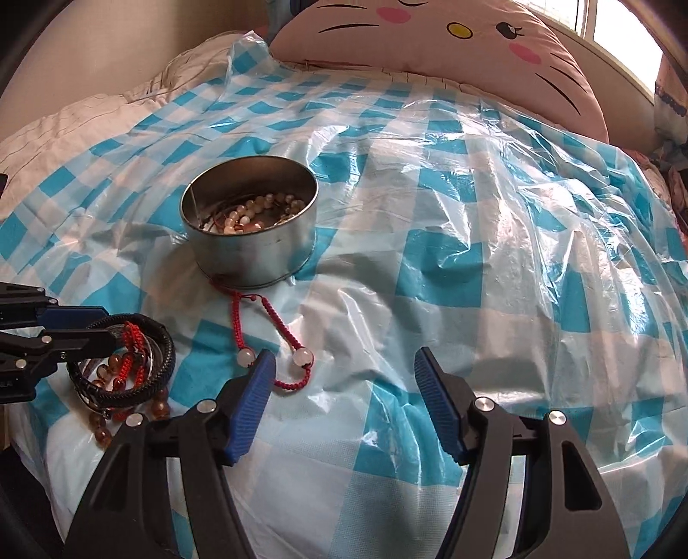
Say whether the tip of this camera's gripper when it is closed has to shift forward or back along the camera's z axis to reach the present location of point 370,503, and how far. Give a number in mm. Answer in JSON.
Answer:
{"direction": "back", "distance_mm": 46}

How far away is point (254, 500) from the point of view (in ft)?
0.268

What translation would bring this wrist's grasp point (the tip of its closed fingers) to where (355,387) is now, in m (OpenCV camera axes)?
(0.004, 0.015, 0.003)

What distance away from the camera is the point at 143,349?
0.121 m

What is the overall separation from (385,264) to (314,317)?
0.059 metres

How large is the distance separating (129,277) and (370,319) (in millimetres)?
193

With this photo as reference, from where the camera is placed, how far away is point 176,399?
4.52 inches

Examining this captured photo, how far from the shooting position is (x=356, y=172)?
9.54 inches

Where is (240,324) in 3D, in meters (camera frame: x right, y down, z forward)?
(-0.062, 0.021, 0.148)

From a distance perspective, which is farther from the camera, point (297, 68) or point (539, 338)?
point (297, 68)

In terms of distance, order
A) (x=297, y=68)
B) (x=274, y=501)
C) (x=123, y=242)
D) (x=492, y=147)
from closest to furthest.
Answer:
(x=274, y=501) < (x=123, y=242) < (x=492, y=147) < (x=297, y=68)

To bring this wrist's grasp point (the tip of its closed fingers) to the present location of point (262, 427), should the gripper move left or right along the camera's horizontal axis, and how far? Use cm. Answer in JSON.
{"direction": "left", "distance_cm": 4.1}

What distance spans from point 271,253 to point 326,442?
0.358 ft

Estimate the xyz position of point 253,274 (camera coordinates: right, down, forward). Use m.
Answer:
(-0.058, -0.009, 0.162)

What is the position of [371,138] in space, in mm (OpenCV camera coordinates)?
(31, -180, 279)

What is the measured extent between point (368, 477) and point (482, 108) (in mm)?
696

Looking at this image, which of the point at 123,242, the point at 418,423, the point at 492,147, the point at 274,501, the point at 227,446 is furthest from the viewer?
the point at 492,147

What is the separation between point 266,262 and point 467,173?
0.699 ft

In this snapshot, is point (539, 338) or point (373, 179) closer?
point (539, 338)

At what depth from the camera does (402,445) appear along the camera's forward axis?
107mm

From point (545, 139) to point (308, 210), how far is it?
1.825 ft

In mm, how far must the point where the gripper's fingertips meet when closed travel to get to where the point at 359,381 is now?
15

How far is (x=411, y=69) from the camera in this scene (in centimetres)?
56.1

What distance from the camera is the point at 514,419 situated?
68mm

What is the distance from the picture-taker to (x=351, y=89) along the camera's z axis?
497 mm

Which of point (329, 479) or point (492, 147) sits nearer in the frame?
point (329, 479)

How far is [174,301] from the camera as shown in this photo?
15.3cm
